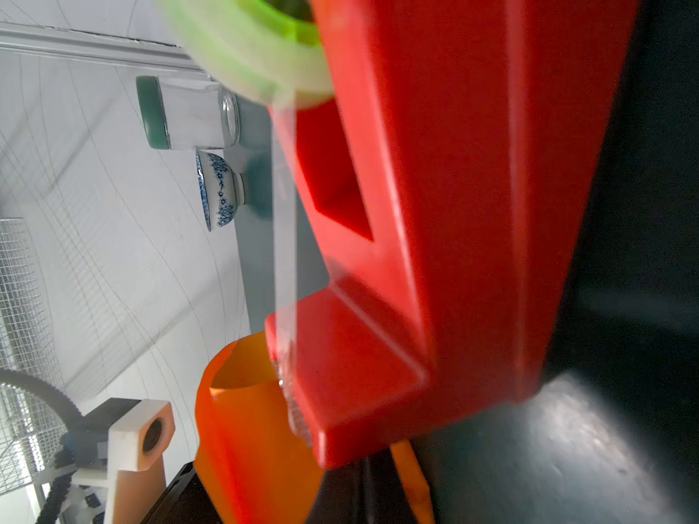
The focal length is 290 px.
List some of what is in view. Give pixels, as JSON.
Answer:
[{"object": "red tape dispenser", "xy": [450, 228]}]

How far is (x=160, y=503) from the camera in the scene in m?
0.225

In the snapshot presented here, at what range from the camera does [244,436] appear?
4.44 inches

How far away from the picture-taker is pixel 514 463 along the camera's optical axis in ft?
0.333

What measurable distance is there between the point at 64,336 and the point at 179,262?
0.748 ft

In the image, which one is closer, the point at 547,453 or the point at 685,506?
the point at 685,506

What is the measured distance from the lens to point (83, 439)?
0.638ft

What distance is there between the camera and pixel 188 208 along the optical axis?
638 mm

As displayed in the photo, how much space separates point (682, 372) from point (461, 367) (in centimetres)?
4.5

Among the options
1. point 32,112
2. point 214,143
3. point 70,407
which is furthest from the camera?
point 32,112

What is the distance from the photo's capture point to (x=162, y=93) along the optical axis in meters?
0.362

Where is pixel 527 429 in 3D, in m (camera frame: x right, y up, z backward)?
(0.058, -0.051, -0.095)

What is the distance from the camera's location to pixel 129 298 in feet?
2.009

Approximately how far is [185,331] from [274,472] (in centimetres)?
65.4

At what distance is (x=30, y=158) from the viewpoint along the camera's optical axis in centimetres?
51.9

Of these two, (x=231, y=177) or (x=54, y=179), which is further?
(x=54, y=179)

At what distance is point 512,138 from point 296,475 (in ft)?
0.397

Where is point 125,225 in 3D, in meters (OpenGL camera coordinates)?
(-0.445, 0.070, -0.592)
